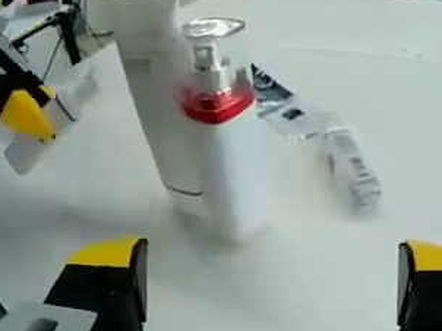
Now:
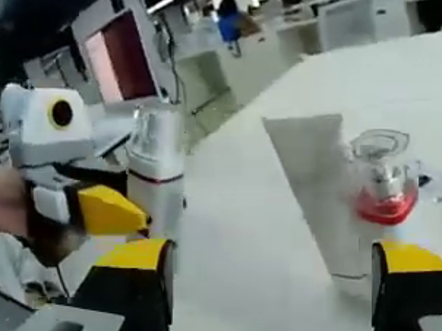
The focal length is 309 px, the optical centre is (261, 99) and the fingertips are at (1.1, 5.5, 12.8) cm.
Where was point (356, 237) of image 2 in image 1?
[186, 142]
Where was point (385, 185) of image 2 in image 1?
[211, 75]
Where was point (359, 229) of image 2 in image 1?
[186, 129]
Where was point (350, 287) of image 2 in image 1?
[187, 205]
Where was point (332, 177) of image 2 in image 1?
[165, 67]
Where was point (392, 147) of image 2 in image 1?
[224, 31]
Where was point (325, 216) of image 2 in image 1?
[158, 114]
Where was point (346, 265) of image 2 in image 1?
[182, 178]
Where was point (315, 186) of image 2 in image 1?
[148, 77]
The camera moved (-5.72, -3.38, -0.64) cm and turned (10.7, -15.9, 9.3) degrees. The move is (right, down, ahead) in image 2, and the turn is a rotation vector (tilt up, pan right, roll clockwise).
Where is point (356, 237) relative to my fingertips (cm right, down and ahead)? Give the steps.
Match in image 1: (186, 142)
Lens distortion: too large to triangulate
Estimated depth ≈ 20.8 cm
Right of the camera ≈ 7.1 cm
Down from the camera ≈ 10.4 cm
From the fingertips = (right, down, depth) - fingertips = (7.1, 10.4, 20.8) - (1.1, 5.5, 12.8) = (6.0, 4.9, 8.0) cm
Between the fingers? no
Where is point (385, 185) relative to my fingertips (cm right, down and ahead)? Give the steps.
Match in image 1: (211, 75)
Lens distortion: too large to triangulate
Estimated depth ≈ 17.6 cm
Right of the camera ≈ 7.7 cm
Down from the camera ≈ 5.4 cm
From the fingertips = (right, down, depth) - fingertips = (7.7, 5.4, 17.6) - (1.1, 5.5, 12.8) = (6.6, -0.1, 4.8) cm
Between the fingers? no
